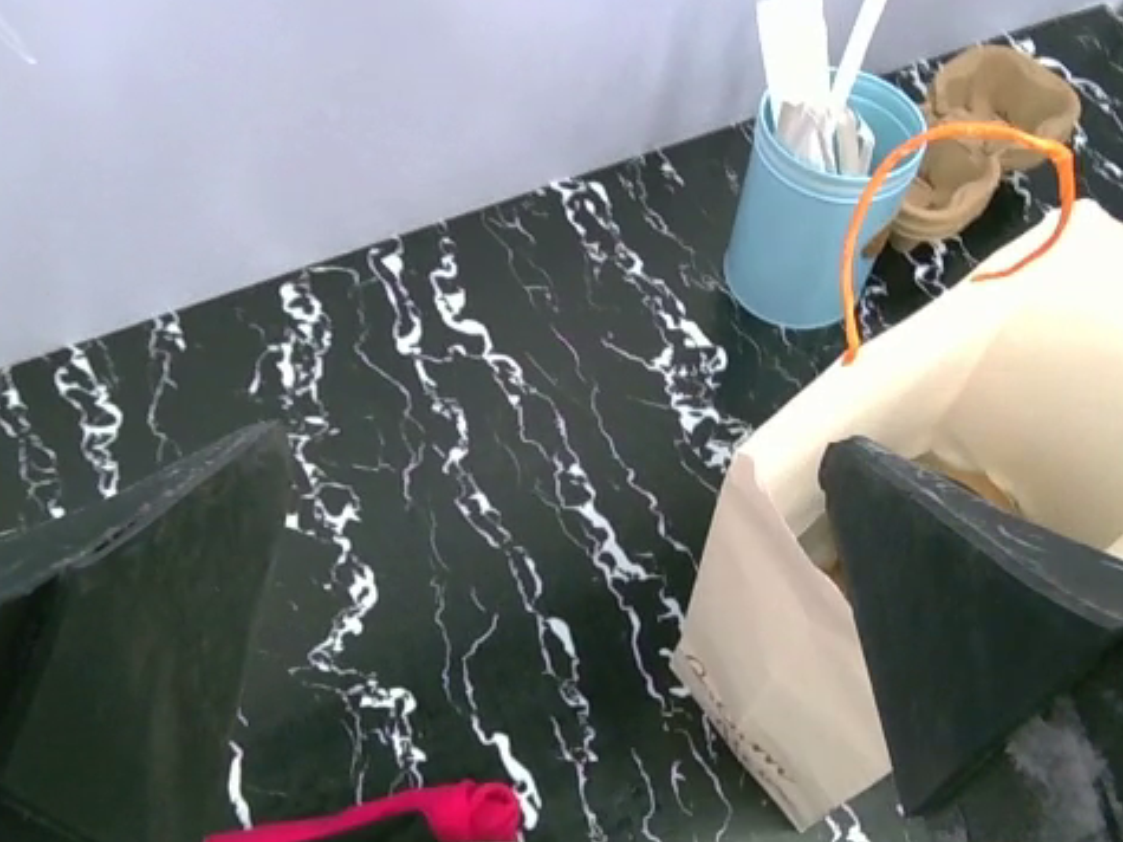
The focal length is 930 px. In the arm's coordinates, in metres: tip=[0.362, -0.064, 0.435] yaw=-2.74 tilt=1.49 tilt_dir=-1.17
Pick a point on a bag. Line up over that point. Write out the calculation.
Bag: at (1098, 381)
Spot straight below the gripper: (561, 836)
Gap right in the picture ≈ 0.254 m
Gap up in the picture ≈ 0.171 m
Picture right, in the arm's axes = (cos(yaw), sin(yaw)) = (cos(-2.74), sin(-2.74)) = (-0.920, -0.391)
Picture up, in the arm's axes = (-sin(yaw), cos(yaw)) = (0.391, -0.920)
Move = gap right × picture right + gap up × picture up = 0.254 × (-0.920, -0.391) + 0.171 × (0.391, -0.920) = (-0.167, -0.257) m
New position = tip + move = (0.362, -0.064) + (-0.167, -0.257) = (0.195, -0.321) m
Length of the move = √((-0.167)² + (-0.257)²) = 0.306 m
Already lined up (within 0.02 m)? 0.306 ≥ 0.02, so no
